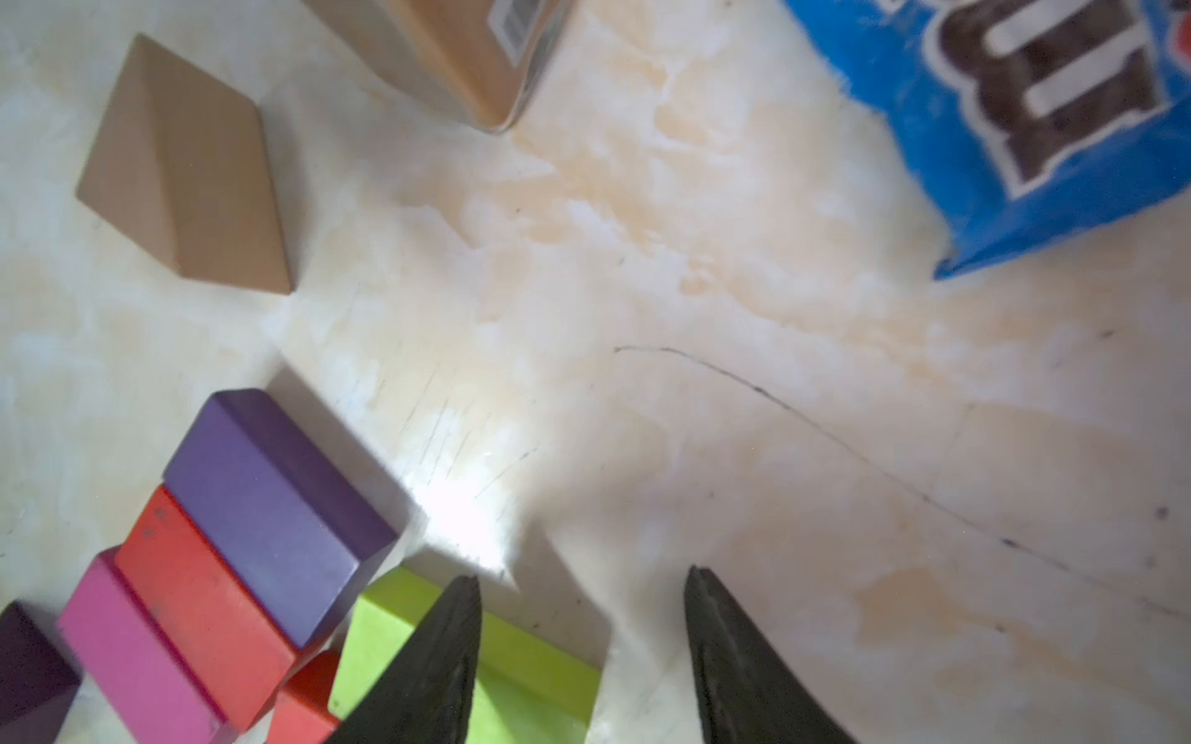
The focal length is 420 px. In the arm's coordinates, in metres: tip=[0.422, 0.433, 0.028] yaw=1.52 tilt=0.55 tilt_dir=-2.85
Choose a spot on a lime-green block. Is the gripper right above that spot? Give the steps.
Lime-green block: pixel (535, 669)
Going straight down, the gripper lands at: (595, 564)
Gap right in the image ≈ -0.012 m
Gap up in the image ≈ -0.021 m
Image right, in the arm's axes = (cos(yaw), sin(yaw)) = (cos(1.52), sin(1.52)) = (0.051, 0.999)
Image up, in the arm's axes = (-sin(yaw), cos(yaw)) = (-0.999, 0.051)
Move = gap right * image right + gap up * image up = -0.012 * (0.051, 0.999) + (-0.021) * (-0.999, 0.051) = (0.020, -0.013) m
New position = tip + move = (0.422, 0.433) + (0.020, -0.013) = (0.442, 0.420) m
Length of the move = sqrt(0.020^2 + (-0.013)^2) = 0.024 m
Lined up (within 0.02 m)? 0.024 >= 0.02, so no
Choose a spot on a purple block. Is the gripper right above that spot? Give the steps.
Purple block: pixel (271, 509)
Going straight down, the gripper lands at: (595, 564)
Gap right in the image ≈ -0.085 m
Gap up in the image ≈ 0.013 m
Image right, in the arm's axes = (cos(yaw), sin(yaw)) = (cos(1.52), sin(1.52)) = (0.051, 0.999)
Image up, in the arm's axes = (-sin(yaw), cos(yaw)) = (-0.999, 0.051)
Move = gap right * image right + gap up * image up = -0.085 * (0.051, 0.999) + 0.013 * (-0.999, 0.051) = (-0.017, -0.084) m
New position = tip + move = (0.422, 0.433) + (-0.017, -0.084) = (0.405, 0.349) m
Length of the move = sqrt((-0.017)^2 + (-0.084)^2) = 0.086 m
Lined up (within 0.02 m)? 0.086 >= 0.02, so no
